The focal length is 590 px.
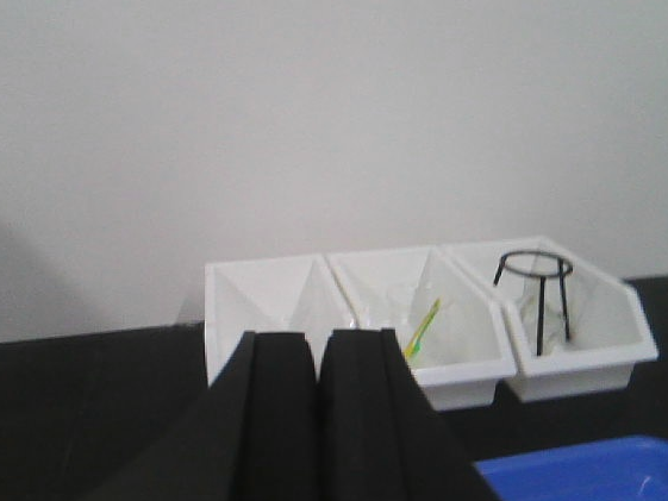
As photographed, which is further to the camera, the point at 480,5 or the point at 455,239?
the point at 455,239

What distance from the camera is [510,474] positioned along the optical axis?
0.520 m

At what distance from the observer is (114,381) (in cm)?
70.1

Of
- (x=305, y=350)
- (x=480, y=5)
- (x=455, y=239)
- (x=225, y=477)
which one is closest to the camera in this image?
(x=225, y=477)

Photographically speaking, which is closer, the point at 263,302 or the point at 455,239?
the point at 263,302

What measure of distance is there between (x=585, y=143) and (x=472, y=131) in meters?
0.176

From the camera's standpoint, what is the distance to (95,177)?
2.410 feet

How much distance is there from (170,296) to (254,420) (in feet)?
2.469

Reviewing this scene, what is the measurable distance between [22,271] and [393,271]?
0.486m

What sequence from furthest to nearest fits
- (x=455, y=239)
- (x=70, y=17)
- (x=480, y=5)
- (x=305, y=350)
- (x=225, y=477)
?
(x=455, y=239) > (x=480, y=5) > (x=70, y=17) > (x=305, y=350) > (x=225, y=477)

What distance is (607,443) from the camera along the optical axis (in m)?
0.554

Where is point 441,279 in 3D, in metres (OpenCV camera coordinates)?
(0.136, 0.036, 0.750)

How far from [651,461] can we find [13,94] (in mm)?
773

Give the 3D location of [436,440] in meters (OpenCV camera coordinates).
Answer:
(0.014, 0.027, 0.086)

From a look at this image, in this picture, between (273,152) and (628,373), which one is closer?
(628,373)

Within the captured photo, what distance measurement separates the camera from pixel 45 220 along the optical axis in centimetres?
74.1

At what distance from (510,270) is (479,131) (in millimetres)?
231

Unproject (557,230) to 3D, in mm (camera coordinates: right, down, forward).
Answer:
(337, -31, 898)

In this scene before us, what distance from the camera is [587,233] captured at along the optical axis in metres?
0.911

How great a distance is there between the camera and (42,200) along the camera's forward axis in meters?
0.732

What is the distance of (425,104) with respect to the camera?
30.98 inches

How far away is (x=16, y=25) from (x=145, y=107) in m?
0.166

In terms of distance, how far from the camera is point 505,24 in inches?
30.31
